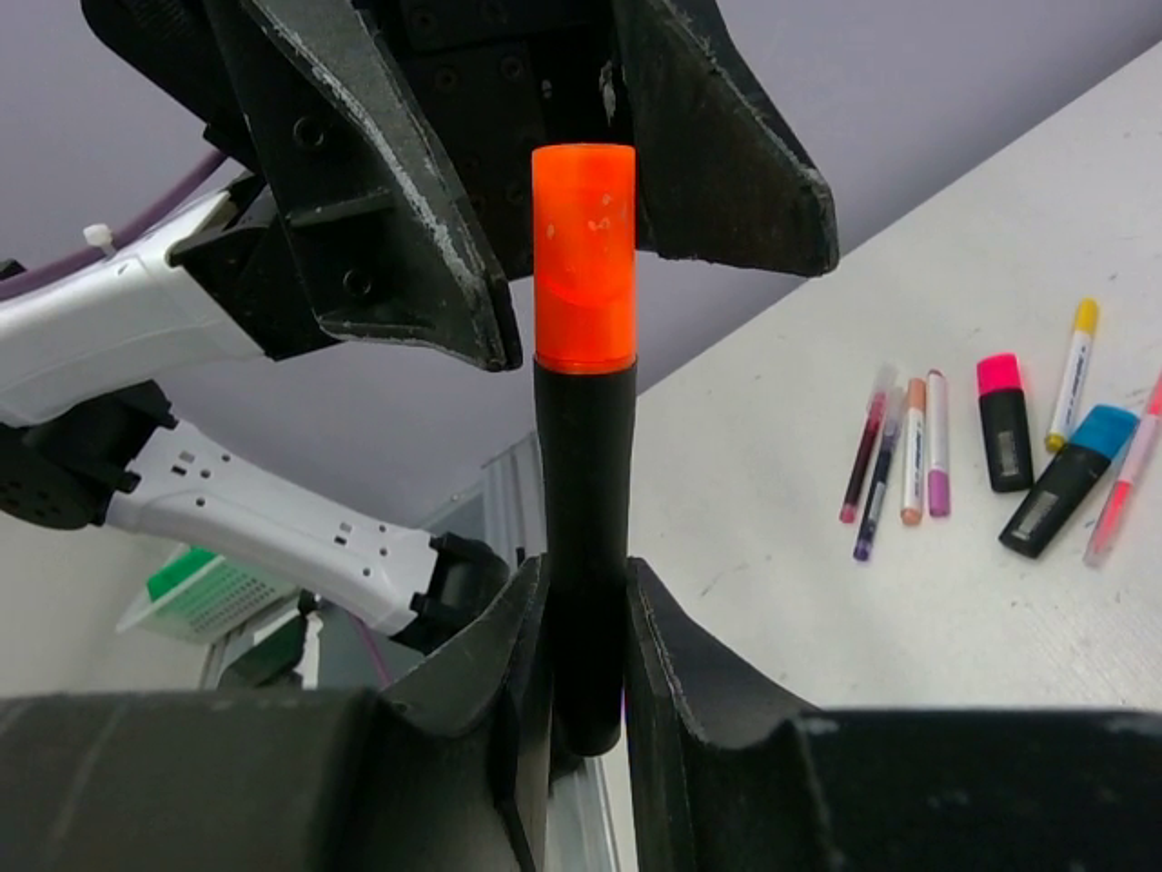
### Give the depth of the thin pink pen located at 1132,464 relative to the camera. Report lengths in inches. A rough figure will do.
16 in

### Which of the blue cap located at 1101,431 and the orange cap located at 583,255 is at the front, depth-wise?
the orange cap

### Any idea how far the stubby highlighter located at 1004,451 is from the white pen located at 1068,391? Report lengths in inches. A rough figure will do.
2 in

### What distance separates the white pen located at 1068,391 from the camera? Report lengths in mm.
451 mm

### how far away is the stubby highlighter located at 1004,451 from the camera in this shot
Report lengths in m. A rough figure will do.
0.45 m

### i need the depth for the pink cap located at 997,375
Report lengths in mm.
481 mm

